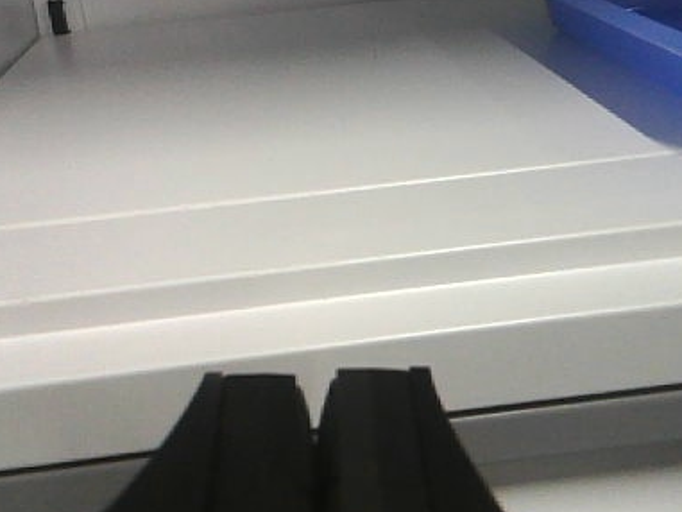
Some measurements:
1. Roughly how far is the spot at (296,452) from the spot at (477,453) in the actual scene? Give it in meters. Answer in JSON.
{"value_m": 0.153}
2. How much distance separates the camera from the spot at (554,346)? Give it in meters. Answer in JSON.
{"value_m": 0.230}
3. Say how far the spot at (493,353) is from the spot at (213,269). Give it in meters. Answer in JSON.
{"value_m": 0.080}
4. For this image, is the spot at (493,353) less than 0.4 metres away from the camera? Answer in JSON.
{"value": true}
